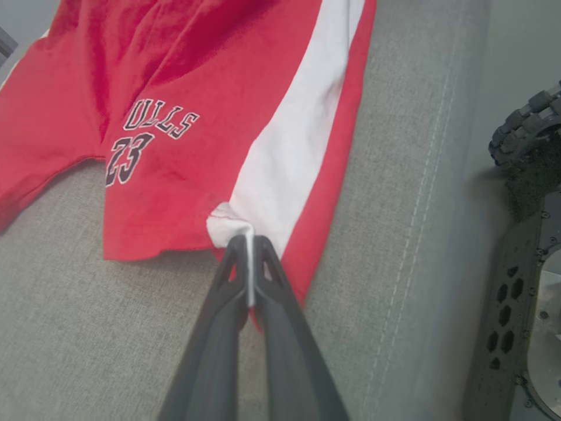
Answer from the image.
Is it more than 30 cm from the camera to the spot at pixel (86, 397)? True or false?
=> False.
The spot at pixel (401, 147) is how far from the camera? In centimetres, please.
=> Close to 16.6 cm.
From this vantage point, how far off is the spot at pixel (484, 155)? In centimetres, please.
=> I'd say 16.3 cm.
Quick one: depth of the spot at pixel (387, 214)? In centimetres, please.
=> The spot at pixel (387, 214) sits about 15.2 cm away.
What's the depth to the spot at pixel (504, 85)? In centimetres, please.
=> About 18.5 cm.
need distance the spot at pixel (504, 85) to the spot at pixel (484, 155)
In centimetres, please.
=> Best guess: 5.9 cm.
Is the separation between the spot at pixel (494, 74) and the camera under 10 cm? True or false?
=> False.
